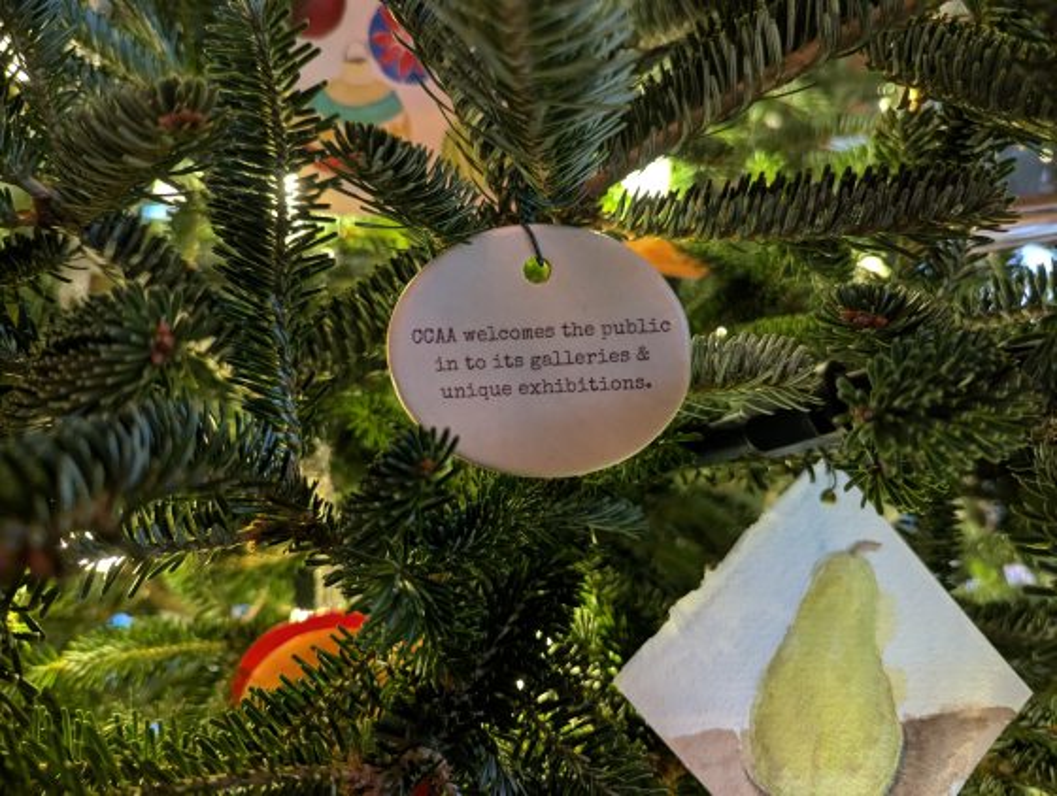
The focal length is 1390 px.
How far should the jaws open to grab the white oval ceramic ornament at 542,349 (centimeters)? It measures about 7.5 centimeters.
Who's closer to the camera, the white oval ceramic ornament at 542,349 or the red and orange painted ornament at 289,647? The closer one is the white oval ceramic ornament.
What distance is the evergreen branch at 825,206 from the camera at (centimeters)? I'd estimate 35.9 centimeters.
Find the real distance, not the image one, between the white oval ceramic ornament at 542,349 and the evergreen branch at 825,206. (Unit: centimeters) Looks like 8.3 centimeters.
